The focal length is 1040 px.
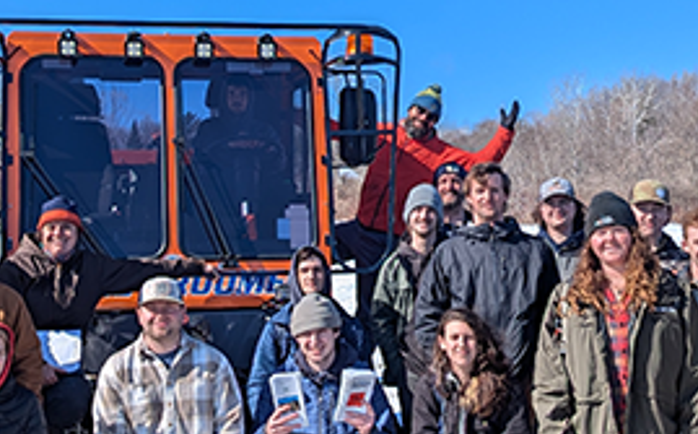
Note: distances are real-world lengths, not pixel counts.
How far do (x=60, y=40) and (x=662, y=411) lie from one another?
382cm

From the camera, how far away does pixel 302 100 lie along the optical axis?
6.15 m

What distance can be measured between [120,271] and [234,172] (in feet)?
3.13

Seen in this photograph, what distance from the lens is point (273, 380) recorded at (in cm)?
475

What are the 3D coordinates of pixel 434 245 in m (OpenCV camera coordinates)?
(0.47, 0.16, 5.77)

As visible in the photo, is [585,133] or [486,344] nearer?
[486,344]

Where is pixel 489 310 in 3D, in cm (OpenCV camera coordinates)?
(68, 45, 502)

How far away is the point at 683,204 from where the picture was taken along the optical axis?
43014 mm

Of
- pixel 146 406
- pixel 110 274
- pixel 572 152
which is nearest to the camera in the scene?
pixel 146 406

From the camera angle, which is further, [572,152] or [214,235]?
[572,152]

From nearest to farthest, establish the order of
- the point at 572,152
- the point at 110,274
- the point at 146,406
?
the point at 146,406 < the point at 110,274 < the point at 572,152

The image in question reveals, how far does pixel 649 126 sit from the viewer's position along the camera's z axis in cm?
6793

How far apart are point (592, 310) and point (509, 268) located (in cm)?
66

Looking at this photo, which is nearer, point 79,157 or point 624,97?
point 79,157

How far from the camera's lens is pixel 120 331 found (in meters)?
5.38

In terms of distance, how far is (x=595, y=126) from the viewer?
224ft

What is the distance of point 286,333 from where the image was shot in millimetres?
4936

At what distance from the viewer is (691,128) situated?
68.3 meters

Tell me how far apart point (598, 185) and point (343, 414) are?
50432 millimetres

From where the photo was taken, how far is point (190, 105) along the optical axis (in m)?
6.04

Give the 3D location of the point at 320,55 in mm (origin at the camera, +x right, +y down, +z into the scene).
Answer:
(-168, -933, 6181)

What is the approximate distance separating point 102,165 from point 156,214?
16.5 inches

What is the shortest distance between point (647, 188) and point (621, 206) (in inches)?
50.9
